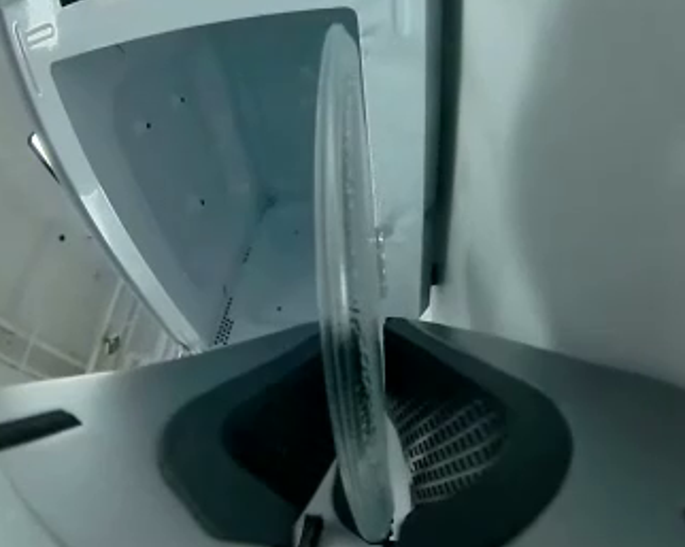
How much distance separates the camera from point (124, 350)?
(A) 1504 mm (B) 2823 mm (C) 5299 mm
(B)
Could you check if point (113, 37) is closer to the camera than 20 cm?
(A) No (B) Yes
(B)
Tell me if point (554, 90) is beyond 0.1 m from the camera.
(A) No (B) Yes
(A)
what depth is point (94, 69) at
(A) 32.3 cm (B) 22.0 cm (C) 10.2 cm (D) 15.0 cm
(D)
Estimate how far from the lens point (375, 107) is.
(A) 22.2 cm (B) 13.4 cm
(B)
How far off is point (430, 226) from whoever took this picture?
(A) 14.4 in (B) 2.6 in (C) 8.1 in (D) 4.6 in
(C)
